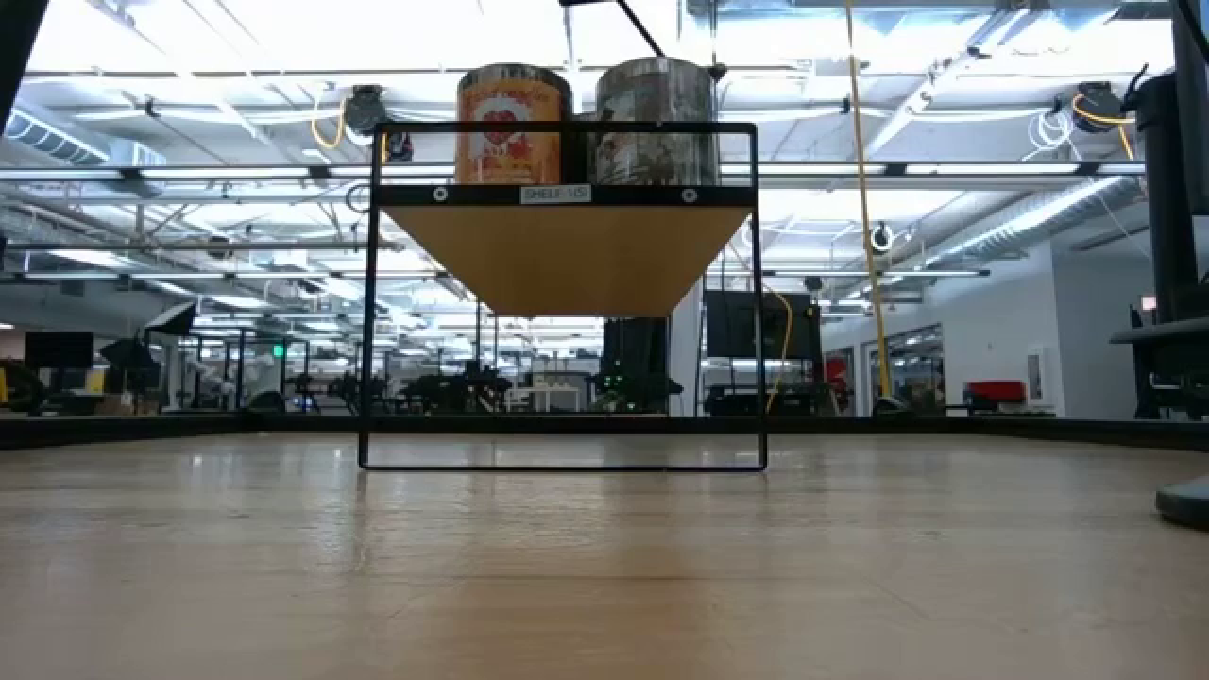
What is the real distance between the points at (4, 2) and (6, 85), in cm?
5.1
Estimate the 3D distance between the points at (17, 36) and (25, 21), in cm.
1.2
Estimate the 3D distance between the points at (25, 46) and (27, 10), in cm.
2.3
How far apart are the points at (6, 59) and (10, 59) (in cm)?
0.3
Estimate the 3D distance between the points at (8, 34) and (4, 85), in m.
0.03
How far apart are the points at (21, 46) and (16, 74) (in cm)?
1.9
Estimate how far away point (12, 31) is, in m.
0.41
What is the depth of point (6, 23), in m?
0.40
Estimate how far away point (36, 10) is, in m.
0.42
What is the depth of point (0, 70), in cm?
40.4
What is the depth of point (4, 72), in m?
0.41
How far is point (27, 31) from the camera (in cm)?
41.8
